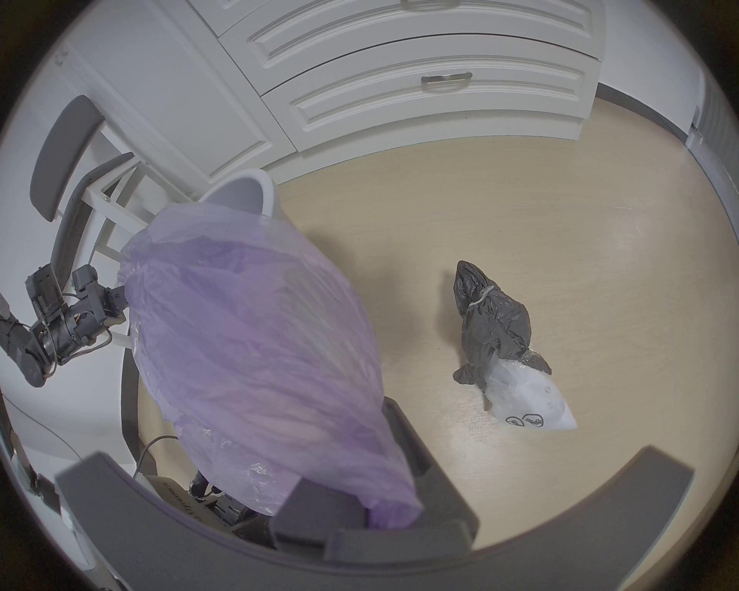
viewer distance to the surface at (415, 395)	26.6 cm
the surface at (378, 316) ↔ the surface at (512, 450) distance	28.8 cm
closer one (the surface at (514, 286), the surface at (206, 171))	The surface at (514, 286)
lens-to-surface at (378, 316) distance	32.4 cm
